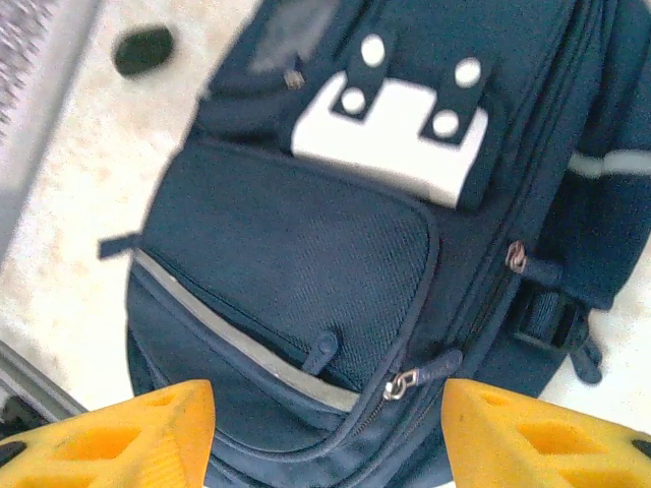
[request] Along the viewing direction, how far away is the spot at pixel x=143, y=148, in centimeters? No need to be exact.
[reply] 50
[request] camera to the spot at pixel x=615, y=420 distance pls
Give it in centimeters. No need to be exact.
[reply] 24
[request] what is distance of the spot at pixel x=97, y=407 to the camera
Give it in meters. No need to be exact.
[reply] 0.44
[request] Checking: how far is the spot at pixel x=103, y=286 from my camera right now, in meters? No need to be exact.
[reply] 0.48
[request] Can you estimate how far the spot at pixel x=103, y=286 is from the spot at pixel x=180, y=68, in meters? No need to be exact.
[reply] 0.29
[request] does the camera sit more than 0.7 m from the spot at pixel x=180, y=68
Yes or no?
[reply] no
